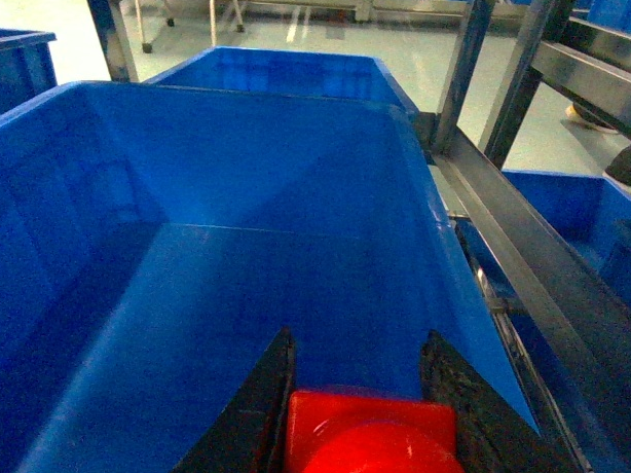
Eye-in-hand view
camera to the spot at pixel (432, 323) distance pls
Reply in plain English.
8.5 in or so.
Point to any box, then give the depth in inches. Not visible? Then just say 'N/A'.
(242, 249), 18.3 in
